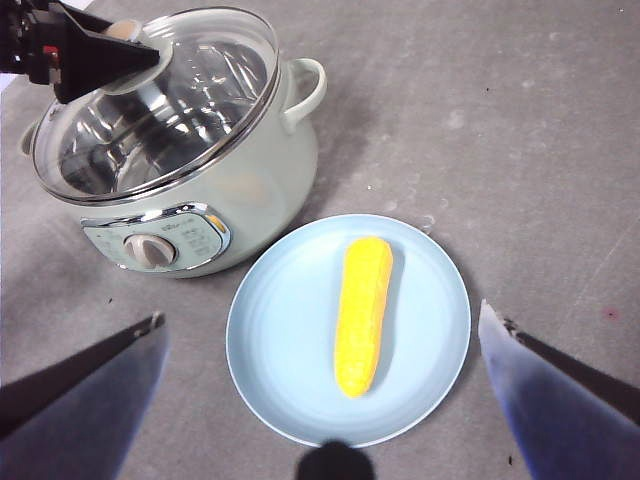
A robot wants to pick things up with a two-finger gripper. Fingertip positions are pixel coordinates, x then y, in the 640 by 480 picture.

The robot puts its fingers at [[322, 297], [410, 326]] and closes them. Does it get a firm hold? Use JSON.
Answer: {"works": true}

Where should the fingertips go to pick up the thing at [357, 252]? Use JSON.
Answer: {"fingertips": [[331, 317], [400, 319]]}

